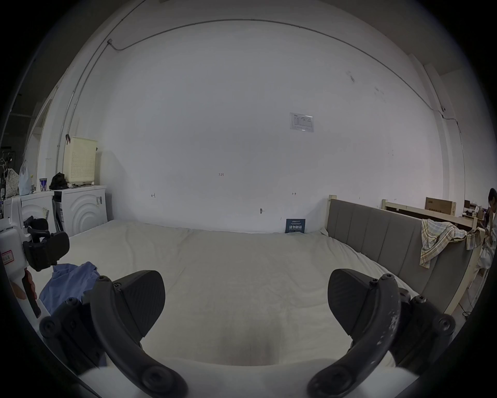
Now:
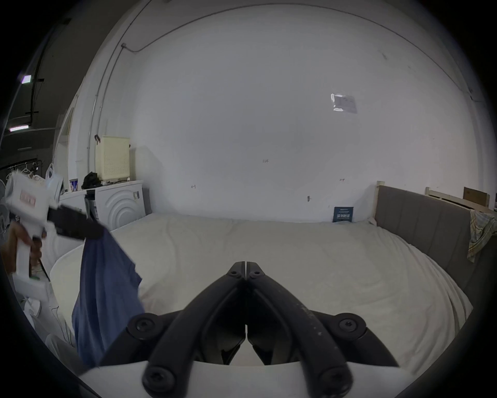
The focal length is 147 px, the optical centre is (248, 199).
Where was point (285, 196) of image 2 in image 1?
[238, 208]
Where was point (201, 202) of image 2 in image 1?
[160, 211]
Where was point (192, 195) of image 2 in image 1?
[152, 204]
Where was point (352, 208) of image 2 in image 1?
[304, 220]
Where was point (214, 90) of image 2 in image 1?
[181, 102]
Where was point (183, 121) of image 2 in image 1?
[149, 130]
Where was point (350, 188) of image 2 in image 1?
[302, 202]
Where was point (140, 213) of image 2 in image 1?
[102, 219]
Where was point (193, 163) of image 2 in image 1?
[154, 173]
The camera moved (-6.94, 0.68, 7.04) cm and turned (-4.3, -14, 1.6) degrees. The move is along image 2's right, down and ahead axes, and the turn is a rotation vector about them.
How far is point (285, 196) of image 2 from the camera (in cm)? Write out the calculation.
In image 1: (238, 208)
Lens distortion: small
Without the rotation = (238, 208) rotated by (4.3, 14, -1.6) degrees = (274, 197)
Parallax in x = 274 - 285 = -11 px
Pixels from centre = 274 - 248 = 26 px
Depth = (focal length * move right - pixels from centre * move ahead) / parallax = (147 * (-6.94) - 26 * 7.04) / (-11) = (-1020.18 - 183.04) / (-11) = -1203.22 / (-11) = 109.4 cm
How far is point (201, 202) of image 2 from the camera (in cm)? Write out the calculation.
In image 1: (160, 211)
Lens distortion: too large to triangulate
Depth by eye ~ 126.7 cm
